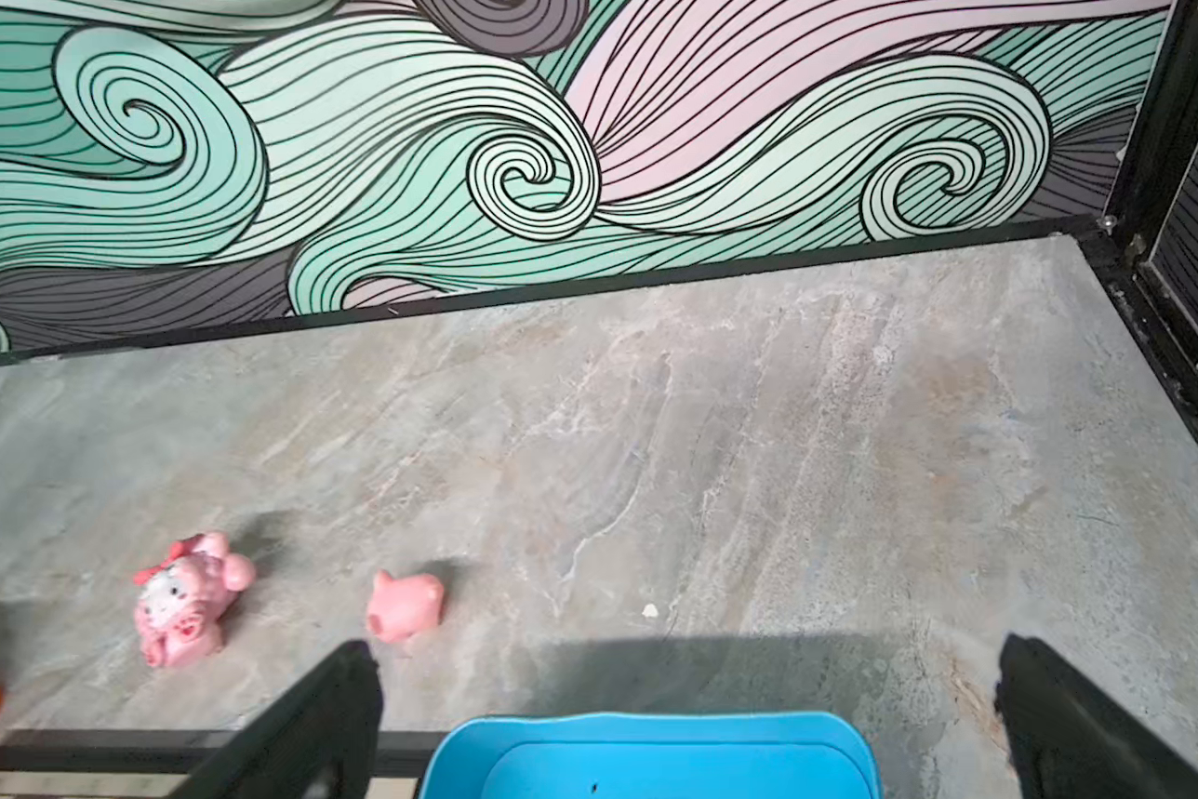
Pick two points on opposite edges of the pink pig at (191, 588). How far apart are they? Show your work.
Actual size ~ 6.5 cm
Opposite edges: (176, 543), (212, 652)
Size in pixels = sqrt((212 - 176)**2 + (652 - 543)**2) = 115 px
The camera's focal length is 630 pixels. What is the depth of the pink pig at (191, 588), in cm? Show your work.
Depth = focal length * actual size / size in pixels = 630 * 6.5 / 115 = 35.6 cm
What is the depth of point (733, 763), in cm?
29.0
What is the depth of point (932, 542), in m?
0.34
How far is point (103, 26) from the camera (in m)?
0.45
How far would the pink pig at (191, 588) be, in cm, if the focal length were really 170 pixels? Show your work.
Depth = focal length * actual size / size in pixels = 170 * 6.5 / 115 = 9.6 cm
